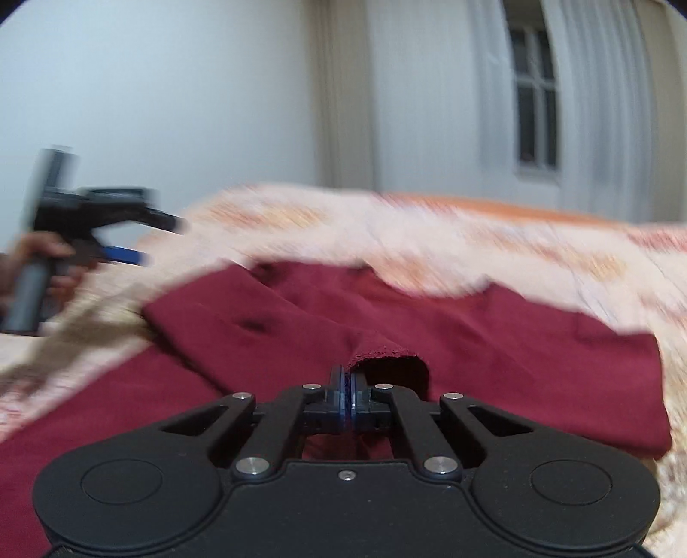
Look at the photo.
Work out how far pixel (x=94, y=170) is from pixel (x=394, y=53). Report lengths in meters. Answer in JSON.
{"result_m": 2.28}
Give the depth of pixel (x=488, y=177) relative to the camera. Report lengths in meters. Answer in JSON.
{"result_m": 2.21}
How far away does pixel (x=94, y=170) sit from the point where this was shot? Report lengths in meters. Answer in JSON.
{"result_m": 1.03}
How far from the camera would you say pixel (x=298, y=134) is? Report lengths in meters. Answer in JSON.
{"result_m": 2.35}
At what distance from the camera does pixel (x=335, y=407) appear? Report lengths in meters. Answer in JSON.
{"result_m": 0.10}
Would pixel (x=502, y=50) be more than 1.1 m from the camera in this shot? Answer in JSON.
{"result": true}
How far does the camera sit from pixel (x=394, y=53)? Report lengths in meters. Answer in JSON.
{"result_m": 2.03}
